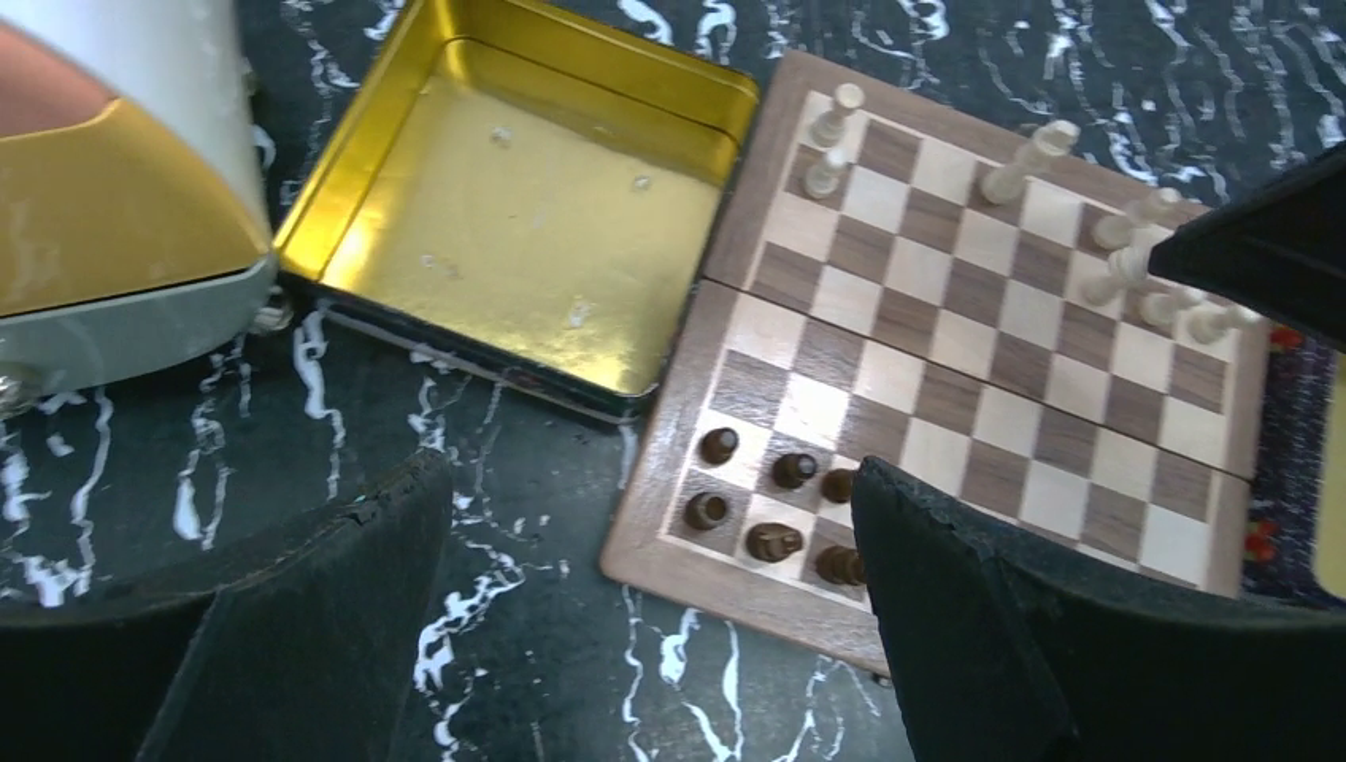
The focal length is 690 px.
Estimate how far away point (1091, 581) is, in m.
0.08
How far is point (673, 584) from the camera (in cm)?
29.3
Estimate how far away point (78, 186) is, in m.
0.18
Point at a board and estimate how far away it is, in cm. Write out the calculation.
Position in the image: (899, 340)
Endpoints: (690, 309), (1246, 507)
Apparent size = sqrt((1246 - 690)^2 + (507 - 309)^2) = 590 px
Real size ≈ 28.7 cm
Depth = focal length * real size / apparent size = 690 * 28.7 / 590 = 33.6 cm
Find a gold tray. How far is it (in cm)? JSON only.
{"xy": [502, 215], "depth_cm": 34.5}
